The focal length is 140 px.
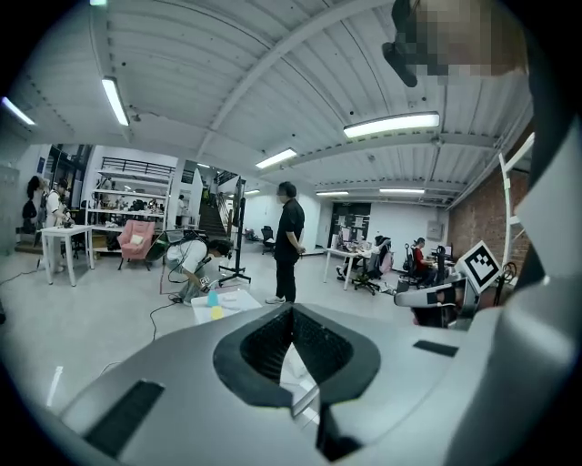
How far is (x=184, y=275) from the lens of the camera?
2.132 meters

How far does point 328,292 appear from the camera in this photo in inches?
94.31

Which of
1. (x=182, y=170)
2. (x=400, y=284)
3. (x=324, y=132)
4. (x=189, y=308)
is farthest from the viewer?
(x=182, y=170)

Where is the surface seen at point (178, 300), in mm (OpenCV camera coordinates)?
(-1412, 836, 1411)

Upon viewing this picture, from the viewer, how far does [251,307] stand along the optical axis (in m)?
1.017

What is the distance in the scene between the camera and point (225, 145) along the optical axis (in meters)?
2.798

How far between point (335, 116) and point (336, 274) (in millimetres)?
3465

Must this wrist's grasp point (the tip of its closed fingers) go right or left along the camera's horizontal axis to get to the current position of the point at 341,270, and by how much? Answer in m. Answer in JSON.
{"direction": "right", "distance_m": 1.250}

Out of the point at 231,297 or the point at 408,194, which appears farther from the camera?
the point at 408,194

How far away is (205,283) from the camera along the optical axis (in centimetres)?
131.0

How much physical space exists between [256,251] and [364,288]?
12.196 ft

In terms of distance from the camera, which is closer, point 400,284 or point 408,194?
point 400,284

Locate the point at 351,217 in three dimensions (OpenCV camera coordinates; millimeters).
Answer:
(2466, -713, 5037)

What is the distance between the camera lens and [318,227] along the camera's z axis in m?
5.281

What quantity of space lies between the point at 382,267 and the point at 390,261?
0.629 feet

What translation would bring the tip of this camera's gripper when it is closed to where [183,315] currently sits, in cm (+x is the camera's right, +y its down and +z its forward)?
(-119.8, 84.8, 110.6)

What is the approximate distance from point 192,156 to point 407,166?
5.390 m

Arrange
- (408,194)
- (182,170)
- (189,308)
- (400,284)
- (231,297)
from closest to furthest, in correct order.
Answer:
(231,297) → (189,308) → (400,284) → (182,170) → (408,194)

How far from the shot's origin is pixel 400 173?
273.0cm

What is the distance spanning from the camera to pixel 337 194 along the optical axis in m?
4.286

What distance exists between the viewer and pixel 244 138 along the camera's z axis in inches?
99.62

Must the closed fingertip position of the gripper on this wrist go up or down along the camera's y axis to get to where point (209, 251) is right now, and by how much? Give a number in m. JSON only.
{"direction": "down", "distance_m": 0.130}

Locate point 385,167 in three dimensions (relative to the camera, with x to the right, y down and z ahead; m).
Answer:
(2.377, -1.676, 2.755)

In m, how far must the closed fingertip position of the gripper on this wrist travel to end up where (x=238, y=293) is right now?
1.263

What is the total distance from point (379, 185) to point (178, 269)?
191.09 inches

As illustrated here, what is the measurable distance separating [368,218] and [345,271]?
2.703m

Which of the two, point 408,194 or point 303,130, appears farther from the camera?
point 408,194
